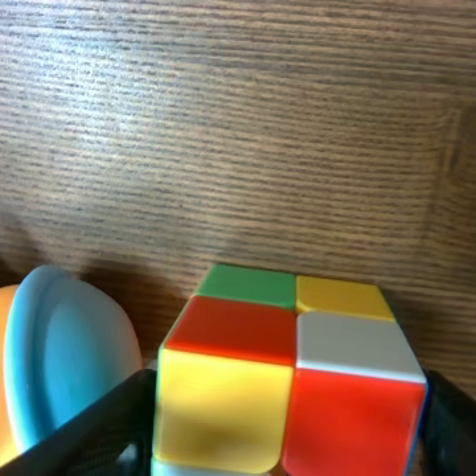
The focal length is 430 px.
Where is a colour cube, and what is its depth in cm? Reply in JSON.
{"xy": [292, 390], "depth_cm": 7.9}
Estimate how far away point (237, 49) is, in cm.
11.2
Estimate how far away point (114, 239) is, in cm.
12.6
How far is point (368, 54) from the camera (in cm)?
11.2
